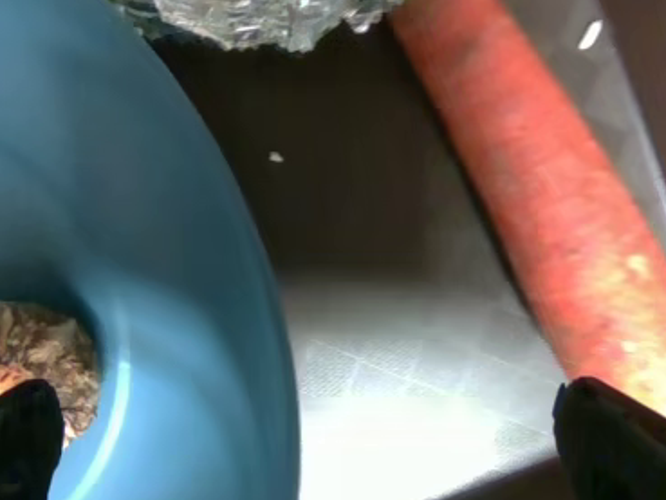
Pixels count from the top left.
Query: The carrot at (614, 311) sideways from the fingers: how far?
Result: 6.0cm to the right
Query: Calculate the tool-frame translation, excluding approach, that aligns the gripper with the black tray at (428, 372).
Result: 2.9cm to the right, 2.7cm down
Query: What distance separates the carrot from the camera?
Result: roughly 11.3cm
